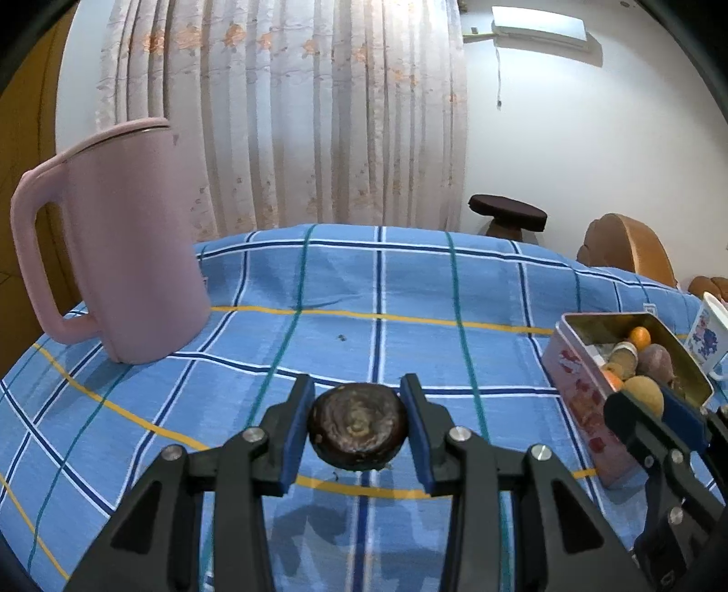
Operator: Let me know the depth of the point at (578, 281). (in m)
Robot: 0.243
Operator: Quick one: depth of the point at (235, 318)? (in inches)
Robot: 10.5
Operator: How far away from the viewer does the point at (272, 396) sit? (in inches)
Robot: 7.3
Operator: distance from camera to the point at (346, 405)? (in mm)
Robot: 100
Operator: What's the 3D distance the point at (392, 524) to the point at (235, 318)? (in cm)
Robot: 23.4
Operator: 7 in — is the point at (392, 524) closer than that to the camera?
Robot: yes
